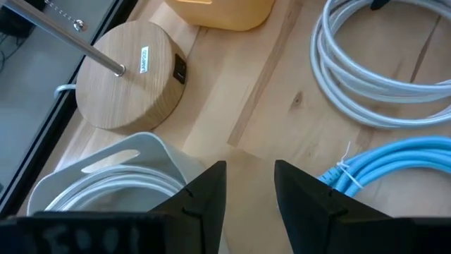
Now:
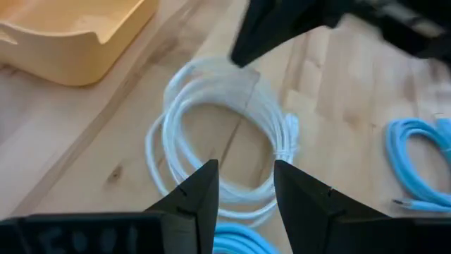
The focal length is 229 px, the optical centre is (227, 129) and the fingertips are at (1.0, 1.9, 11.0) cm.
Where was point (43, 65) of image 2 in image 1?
[226, 17]
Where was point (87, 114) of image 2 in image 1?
[263, 52]
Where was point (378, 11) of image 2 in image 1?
out of view
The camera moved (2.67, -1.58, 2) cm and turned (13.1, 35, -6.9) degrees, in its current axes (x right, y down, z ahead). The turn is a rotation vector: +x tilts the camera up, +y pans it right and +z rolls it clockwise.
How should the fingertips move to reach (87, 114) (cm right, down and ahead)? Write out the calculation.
Same point in image 1: (263, 52)
Lens distortion: small
Without the rotation = (263, 52) rotated by (-13.1, -35, 6.9) degrees = (123, 100)
Parallax in x = 123 - 87 = 36 px
Pixels from centre = 123 - 227 = -104 px
Depth = (focal length × move right - pixels from centre × move ahead) / parallax = (229 × 2.67 - (-104) × 2) / 36 = (611.43 - (-208)) / 36 = 819.43 / 36 = 22.8 cm
Right of the camera ≈ -14.1 cm
Down from the camera ≈ -1.5 cm
Offset = (right, down, depth) - fingertips = (-14.1, -1.5, 22.8) - (1.0, 1.9, 11.0) = (-15.1, -3.4, 11.8) cm
Between the fingers? no
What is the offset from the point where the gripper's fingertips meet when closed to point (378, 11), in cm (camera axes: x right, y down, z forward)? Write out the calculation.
Same point in image 1: out of view, so can't triangulate
Estimated depth ≈ 14.6 cm
Right of the camera ≈ 9.8 cm
Down from the camera ≈ -7.6 cm
Offset = (right, down, depth) - fingertips = (9.8, -7.6, 14.6) - (1.0, 1.9, 11.0) = (8.8, -9.5, 3.6) cm
Between the fingers? no
